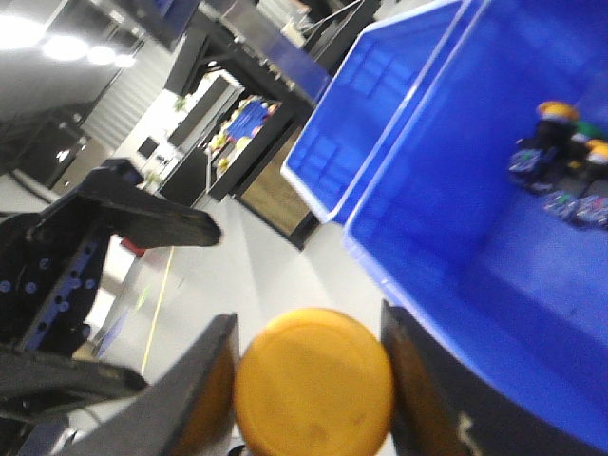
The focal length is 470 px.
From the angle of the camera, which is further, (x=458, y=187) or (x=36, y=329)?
(x=458, y=187)

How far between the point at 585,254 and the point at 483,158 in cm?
15.1

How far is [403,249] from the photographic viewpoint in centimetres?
54.4

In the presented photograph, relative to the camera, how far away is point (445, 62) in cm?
55.6

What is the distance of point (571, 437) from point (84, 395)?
7.87 inches

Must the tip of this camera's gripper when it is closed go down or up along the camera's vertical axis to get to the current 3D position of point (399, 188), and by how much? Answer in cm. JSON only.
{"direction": "up", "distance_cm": 6.4}

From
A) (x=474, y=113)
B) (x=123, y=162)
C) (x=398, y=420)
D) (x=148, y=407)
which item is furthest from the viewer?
(x=474, y=113)

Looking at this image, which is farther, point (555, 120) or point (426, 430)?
point (555, 120)

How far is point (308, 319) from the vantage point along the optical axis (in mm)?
102

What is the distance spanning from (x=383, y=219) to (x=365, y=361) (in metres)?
0.440

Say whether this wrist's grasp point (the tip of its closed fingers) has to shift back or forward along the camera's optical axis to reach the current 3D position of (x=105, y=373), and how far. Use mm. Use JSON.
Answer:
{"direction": "forward", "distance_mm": 87}

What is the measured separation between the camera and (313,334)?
100 millimetres

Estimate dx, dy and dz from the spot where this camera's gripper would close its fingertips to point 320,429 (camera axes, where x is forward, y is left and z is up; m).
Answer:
(-0.026, -0.001, -0.009)

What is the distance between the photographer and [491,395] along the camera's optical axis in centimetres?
7.5

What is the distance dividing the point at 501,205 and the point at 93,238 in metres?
0.460

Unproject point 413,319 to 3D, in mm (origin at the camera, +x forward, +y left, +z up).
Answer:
(104, -25, -23)

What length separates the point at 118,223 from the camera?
26.3 cm

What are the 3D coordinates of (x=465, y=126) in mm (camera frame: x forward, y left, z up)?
(522, -182, 100)

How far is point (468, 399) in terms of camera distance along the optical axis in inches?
2.93

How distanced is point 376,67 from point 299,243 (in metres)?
2.344

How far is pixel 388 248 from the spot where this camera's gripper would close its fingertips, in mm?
433

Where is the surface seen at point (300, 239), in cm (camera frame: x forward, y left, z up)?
(324.8, 0.3, -15.8)

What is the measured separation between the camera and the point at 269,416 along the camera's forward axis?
0.302 feet

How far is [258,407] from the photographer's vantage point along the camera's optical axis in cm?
9.3

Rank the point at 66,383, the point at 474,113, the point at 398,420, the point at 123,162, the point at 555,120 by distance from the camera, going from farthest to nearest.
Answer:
1. the point at 474,113
2. the point at 555,120
3. the point at 123,162
4. the point at 66,383
5. the point at 398,420

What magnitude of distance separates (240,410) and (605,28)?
52.1 cm

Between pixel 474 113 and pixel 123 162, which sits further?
pixel 474 113
